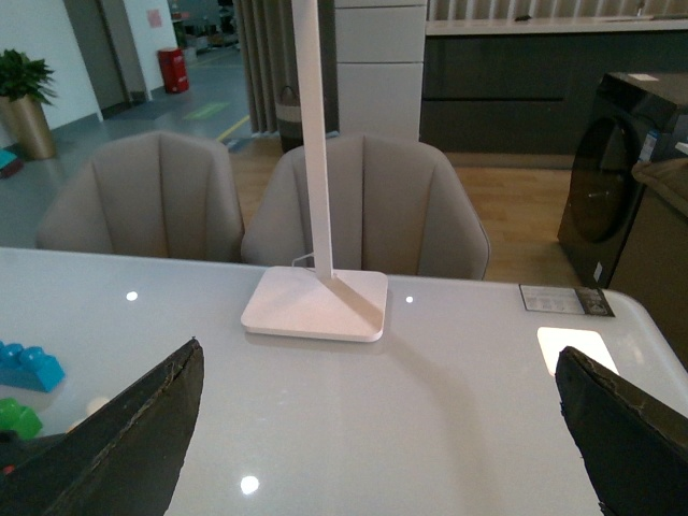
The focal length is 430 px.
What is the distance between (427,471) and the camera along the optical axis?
47.3cm

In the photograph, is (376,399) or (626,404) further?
(376,399)

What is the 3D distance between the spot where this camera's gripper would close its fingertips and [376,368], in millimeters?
521

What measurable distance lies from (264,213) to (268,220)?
0.02 m

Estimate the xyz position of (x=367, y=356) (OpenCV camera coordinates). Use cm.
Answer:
(3.3, 13.6, 62.3)

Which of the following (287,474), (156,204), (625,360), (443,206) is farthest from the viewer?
(156,204)

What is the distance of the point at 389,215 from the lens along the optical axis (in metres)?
0.94

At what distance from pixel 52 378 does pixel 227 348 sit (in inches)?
8.91

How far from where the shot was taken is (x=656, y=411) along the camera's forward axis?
7.6cm

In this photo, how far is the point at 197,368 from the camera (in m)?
0.10

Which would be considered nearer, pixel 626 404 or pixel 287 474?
pixel 626 404

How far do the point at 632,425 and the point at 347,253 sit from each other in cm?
92.7

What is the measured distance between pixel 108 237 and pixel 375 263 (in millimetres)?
651

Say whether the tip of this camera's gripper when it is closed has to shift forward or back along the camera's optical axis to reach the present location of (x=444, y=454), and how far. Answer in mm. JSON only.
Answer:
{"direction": "forward", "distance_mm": 391}

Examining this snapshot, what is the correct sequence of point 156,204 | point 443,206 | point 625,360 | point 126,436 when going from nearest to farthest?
point 126,436 < point 625,360 < point 443,206 < point 156,204

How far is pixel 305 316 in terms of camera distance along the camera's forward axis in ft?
2.19

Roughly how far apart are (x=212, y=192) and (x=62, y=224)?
1.120ft

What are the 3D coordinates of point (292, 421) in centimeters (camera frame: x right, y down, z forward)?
(-6.4, 19.7, 53.1)

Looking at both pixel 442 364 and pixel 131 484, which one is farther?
pixel 442 364

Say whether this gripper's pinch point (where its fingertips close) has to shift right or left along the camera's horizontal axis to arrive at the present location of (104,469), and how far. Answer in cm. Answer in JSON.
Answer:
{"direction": "left", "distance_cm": 4.4}

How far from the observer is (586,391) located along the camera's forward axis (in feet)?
0.29

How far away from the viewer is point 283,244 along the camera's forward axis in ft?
2.99

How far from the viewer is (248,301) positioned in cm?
74.1

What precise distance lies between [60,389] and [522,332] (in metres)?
0.66

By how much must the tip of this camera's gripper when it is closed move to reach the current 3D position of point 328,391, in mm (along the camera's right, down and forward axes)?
(-29, 149, 470)

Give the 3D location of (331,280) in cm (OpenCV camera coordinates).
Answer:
(-2.2, 3.0, 75.3)

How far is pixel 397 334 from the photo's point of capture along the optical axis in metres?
0.66
